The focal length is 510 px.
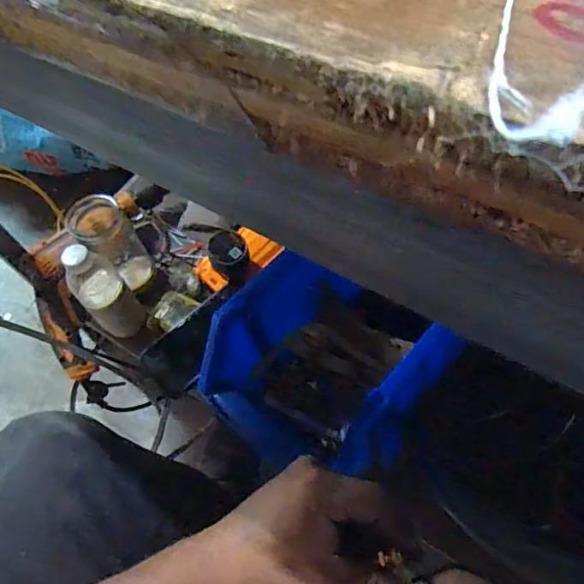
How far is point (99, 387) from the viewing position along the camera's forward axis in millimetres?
731

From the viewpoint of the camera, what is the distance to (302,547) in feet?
0.97

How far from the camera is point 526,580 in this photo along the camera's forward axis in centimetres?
52.4

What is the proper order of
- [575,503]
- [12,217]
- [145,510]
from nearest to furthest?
[145,510], [575,503], [12,217]

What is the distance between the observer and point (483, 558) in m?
0.55

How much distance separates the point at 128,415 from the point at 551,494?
658 mm

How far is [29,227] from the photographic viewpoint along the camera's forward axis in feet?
4.05

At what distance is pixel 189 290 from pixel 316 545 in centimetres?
50.5

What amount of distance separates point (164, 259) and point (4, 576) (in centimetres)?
46.8

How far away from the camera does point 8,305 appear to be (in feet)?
3.33

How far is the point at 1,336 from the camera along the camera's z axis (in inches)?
38.80

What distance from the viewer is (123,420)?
0.90 meters

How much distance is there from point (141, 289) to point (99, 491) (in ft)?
1.30

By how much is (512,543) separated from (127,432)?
62.3 centimetres

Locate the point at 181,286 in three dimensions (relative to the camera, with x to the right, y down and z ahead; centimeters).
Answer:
(-16.1, -0.8, 75.4)

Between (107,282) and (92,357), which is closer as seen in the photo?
(107,282)

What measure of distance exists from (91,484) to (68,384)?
608 millimetres

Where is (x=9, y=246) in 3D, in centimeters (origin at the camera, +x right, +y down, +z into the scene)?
(-40.1, -6.5, 73.0)

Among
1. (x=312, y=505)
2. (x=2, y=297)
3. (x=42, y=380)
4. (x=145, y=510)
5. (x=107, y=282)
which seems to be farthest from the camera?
(x=2, y=297)

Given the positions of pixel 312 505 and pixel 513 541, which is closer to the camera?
pixel 312 505

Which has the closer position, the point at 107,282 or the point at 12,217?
the point at 107,282

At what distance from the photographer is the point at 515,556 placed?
21.02 inches

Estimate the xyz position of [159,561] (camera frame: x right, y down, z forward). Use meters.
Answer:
(-0.082, 0.166, 0.317)
